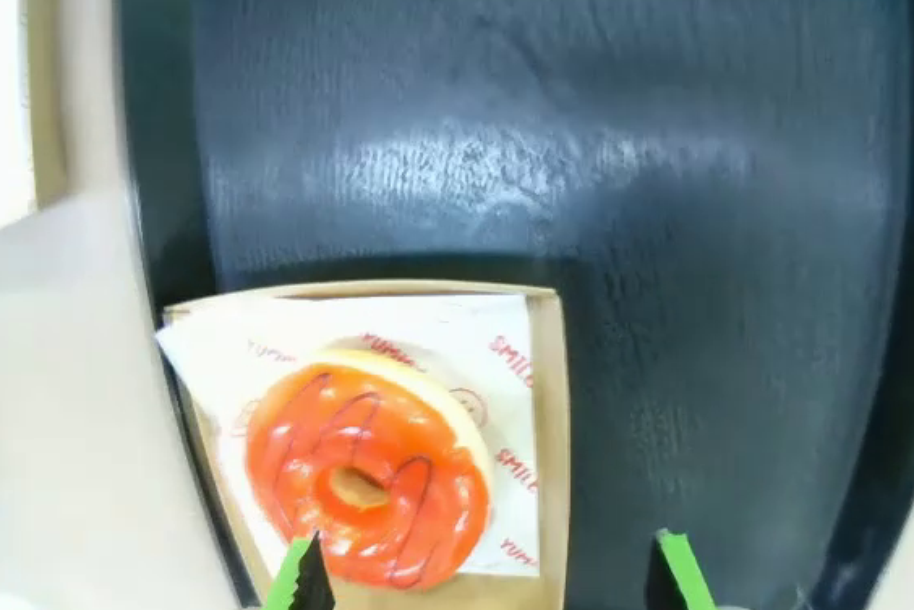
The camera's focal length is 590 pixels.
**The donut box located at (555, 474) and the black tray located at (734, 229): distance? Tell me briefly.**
My estimate is 0.099 metres.

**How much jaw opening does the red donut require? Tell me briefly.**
0.088 metres or so.

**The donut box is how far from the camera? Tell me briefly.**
Its depth is about 0.186 metres.

